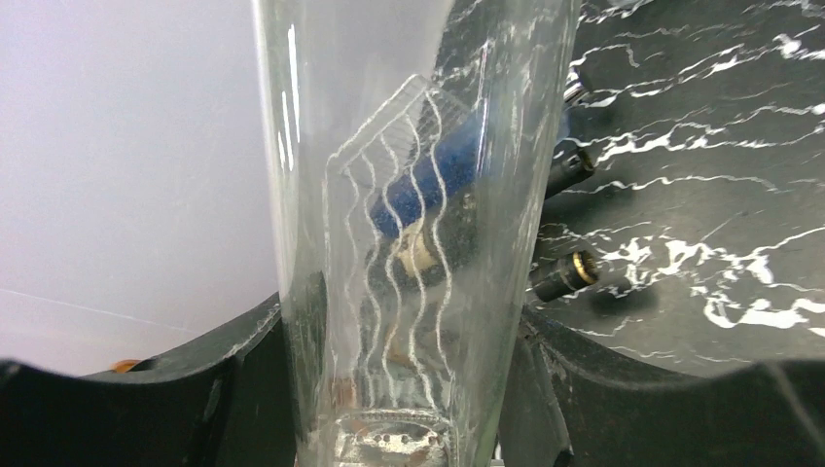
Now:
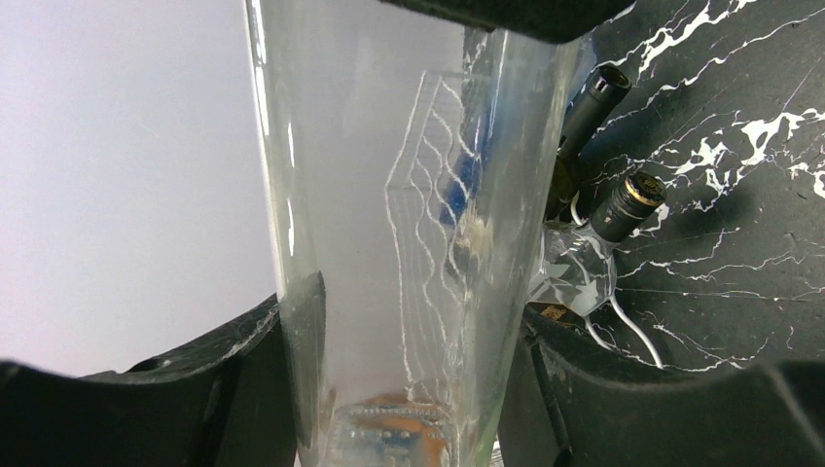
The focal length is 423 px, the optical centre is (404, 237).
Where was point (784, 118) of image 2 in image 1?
[700, 247]
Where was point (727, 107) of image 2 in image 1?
[660, 221]
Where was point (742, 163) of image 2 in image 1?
[658, 270]
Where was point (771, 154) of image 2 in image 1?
[683, 271]
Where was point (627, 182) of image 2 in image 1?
[575, 256]
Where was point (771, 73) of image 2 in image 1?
[701, 209]
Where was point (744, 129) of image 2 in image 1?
[668, 244]
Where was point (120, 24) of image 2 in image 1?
out of view
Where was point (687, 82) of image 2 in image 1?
[635, 187]
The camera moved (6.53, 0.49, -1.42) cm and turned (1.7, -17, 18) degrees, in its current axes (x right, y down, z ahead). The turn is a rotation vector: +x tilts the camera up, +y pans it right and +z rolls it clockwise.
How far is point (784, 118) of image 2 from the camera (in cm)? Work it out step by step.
Match in image 1: (700, 247)
Lens distortion: small
Without the rotation = (700, 247) rotated by (-1.7, 17, -18) degrees = (927, 119)
Shift in x = 927 - 784 = 143 px
Pixels from centre = 927 - 404 = 523 px
Depth = (focal length * move right - pixels from centre * move ahead) / shift = (423 * 6.53 - 523 * (-1.42)) / 143 = (2762.19 - (-742.66)) / 143 = 3504.85 / 143 = 24.5 cm
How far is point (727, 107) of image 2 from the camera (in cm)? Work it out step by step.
Match in image 1: (660, 221)
Lens distortion: small
Without the rotation = (660, 221) rotated by (-1.7, 17, -18) degrees = (850, 108)
Shift in x = 850 - 727 = 123 px
Pixels from centre = 850 - 404 = 446 px
Depth = (focal length * move right - pixels from centre * move ahead) / shift = (423 * 6.53 - 446 * (-1.42)) / 123 = (2762.19 - (-633.32)) / 123 = 3395.51 / 123 = 27.6 cm
